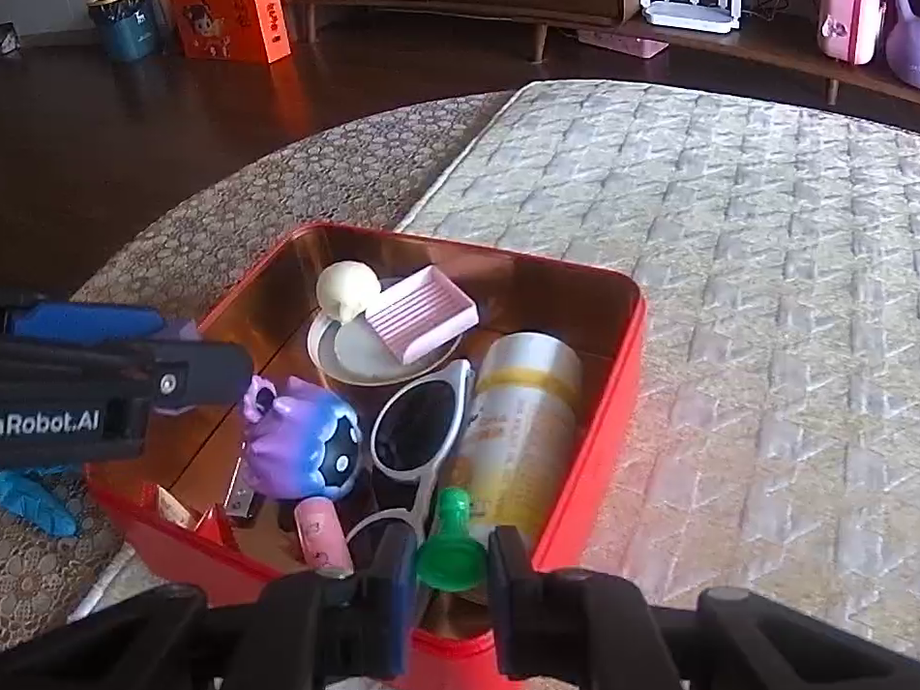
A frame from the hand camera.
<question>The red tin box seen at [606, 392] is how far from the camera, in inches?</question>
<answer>about 10.1 inches</answer>
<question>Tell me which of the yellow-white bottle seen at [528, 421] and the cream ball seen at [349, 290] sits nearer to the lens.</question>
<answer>the yellow-white bottle</answer>
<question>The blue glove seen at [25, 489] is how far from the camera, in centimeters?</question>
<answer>about 32.5 centimeters</answer>
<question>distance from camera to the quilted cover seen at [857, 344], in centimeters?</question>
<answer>about 34.3 centimeters</answer>
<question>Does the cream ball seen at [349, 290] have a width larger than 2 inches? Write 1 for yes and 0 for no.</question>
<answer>0</answer>
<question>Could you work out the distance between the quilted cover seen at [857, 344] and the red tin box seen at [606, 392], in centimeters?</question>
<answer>about 18.4 centimeters</answer>
